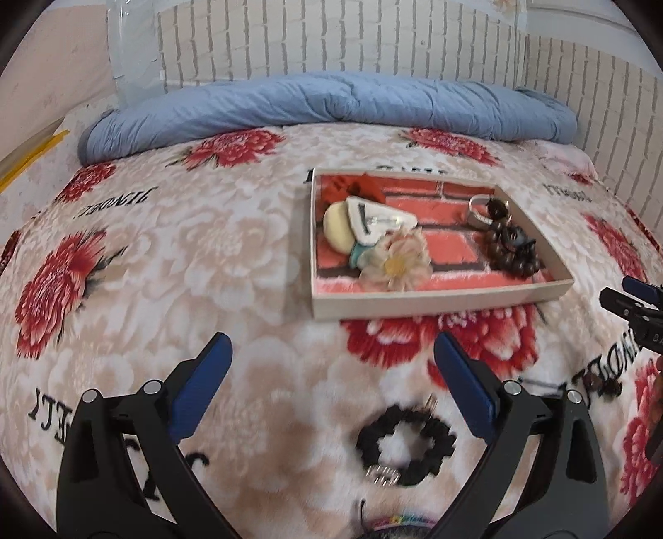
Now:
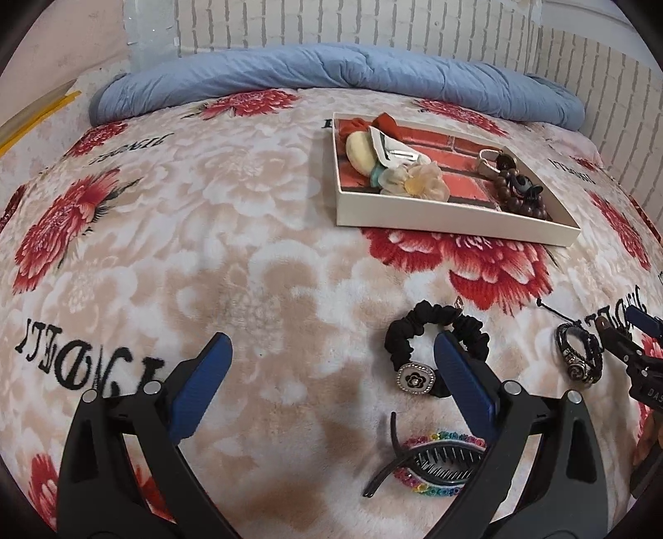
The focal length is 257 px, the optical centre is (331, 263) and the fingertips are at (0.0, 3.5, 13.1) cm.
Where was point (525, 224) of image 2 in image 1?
[515, 293]
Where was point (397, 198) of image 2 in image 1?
[373, 296]
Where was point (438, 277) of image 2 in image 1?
[414, 369]
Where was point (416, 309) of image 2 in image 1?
[387, 414]
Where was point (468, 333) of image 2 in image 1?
[437, 433]
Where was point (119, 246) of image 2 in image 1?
[112, 332]
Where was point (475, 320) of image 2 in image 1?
[443, 424]
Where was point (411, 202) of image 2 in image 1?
[388, 299]
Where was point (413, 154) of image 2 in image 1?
[396, 218]
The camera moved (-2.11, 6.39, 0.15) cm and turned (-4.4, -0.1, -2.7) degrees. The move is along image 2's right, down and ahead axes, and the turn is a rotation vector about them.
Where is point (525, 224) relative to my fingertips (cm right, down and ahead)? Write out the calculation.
Same point in image 1: (515, 293)
Lens distortion: too large to triangulate
Depth ~ 20.9 cm
Right of the camera ~ 20.3 cm
Down from the camera ~ -4.1 cm
Offset = (right, down, depth) - fingertips = (20.3, -4.1, 20.9) - (0.0, 3.5, 13.1) = (20.3, -7.6, 7.8) cm
Would closing now pinch that exact spot? no
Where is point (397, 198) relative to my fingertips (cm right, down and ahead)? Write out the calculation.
Same point in image 1: (373, 296)
Lens distortion: small
With the camera's turn undone = (373, 296) rotated by (4.4, 0.1, 2.7) degrees = (372, 278)
Shift in y = 278 - 198 = 80 px
Pixels from centre = 278 - 263 = 15 px
Depth = (focal length * move down - pixels from centre * move ahead) / shift = (257 * 6.39 - 15 * 0.15) / 80 = (1642.23 - 2.25) / 80 = 1639.98 / 80 = 20.5 cm
Right of the camera ~ 5.5 cm
Down from the camera ~ -5.5 cm
Offset = (right, down, depth) - fingertips = (5.5, -5.5, 20.5) - (0.0, 3.5, 13.1) = (5.5, -9.0, 7.4) cm
Would closing now pinch that exact spot? no
